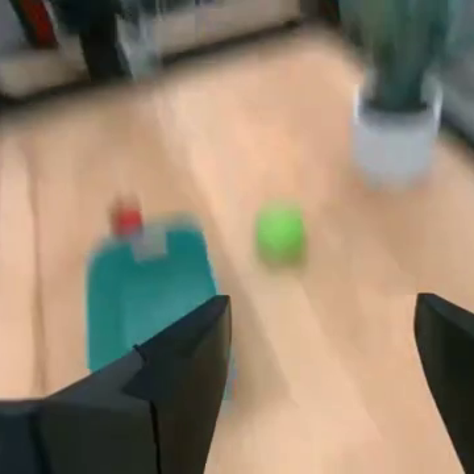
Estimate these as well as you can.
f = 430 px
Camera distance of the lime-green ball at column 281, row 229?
roughly 15.7 in
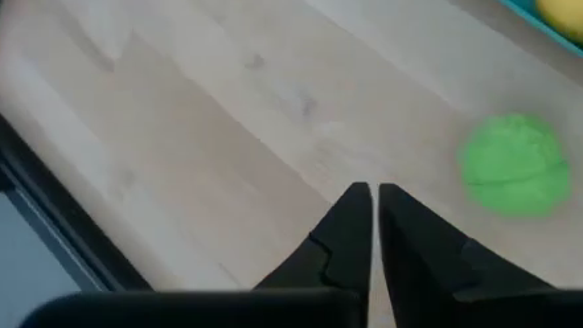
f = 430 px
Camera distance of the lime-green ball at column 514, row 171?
roughly 7.6 in
